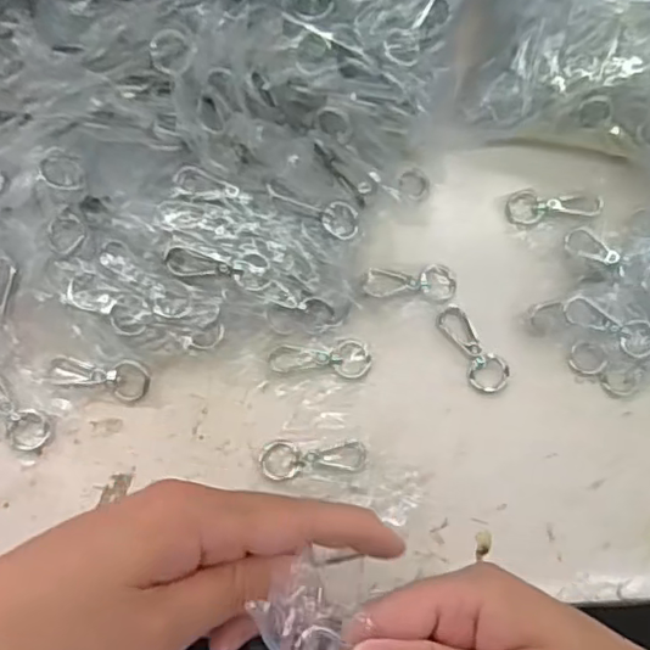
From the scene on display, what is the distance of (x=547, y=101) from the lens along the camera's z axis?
43.6cm

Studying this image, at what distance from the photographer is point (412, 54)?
1.352 feet

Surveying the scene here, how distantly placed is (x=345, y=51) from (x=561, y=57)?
0.129m

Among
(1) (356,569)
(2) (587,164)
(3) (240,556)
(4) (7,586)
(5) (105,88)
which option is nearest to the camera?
(4) (7,586)

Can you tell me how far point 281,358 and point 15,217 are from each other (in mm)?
158

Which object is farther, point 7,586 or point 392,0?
point 392,0

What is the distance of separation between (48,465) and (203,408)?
86 millimetres

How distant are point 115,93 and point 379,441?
234mm

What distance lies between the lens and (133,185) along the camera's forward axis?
390mm

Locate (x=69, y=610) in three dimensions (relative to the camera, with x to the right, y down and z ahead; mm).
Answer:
(-85, 96, 233)

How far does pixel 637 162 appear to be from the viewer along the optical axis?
1.458ft

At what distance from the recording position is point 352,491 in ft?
1.245

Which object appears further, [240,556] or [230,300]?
[230,300]

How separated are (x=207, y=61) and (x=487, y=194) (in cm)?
18.0

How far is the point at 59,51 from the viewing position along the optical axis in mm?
413

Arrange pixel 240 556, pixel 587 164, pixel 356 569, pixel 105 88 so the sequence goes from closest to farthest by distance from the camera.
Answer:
pixel 240 556 < pixel 356 569 < pixel 105 88 < pixel 587 164

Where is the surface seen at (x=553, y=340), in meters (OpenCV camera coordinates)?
(0.133, 0.010, 0.407)

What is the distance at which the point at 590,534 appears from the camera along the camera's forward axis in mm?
378

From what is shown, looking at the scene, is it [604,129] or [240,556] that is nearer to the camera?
[240,556]

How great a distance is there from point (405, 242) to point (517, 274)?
0.232 ft

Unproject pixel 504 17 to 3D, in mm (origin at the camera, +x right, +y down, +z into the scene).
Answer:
(110, -183, 454)

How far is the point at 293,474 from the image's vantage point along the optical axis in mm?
382

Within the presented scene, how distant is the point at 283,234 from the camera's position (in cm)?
39.9
